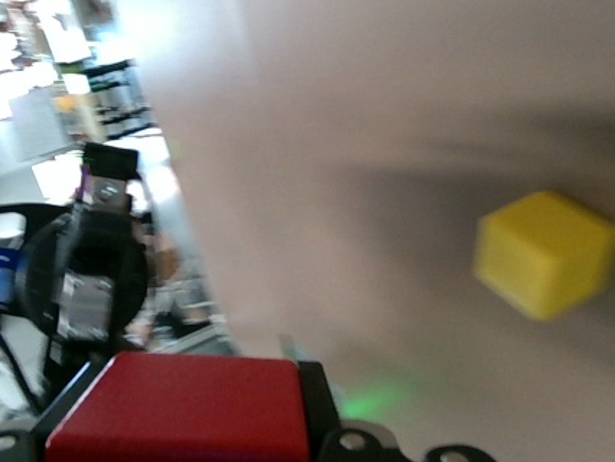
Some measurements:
The estimated width of the yellow cube is 80 millimeters.
Depth-wise, of the red block and the yellow cube, the nearer is the red block.
